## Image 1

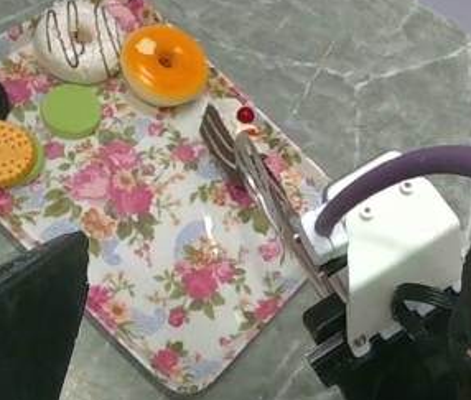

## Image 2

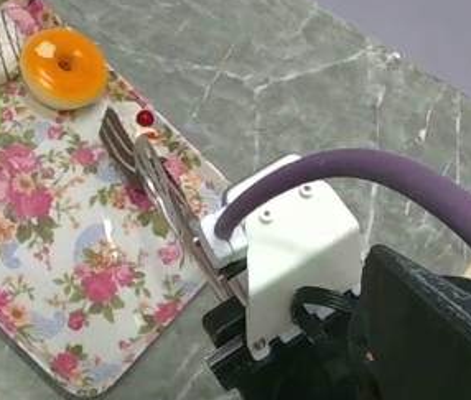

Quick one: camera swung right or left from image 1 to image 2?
right
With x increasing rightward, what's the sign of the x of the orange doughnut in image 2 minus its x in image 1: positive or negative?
negative
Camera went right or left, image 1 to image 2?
right
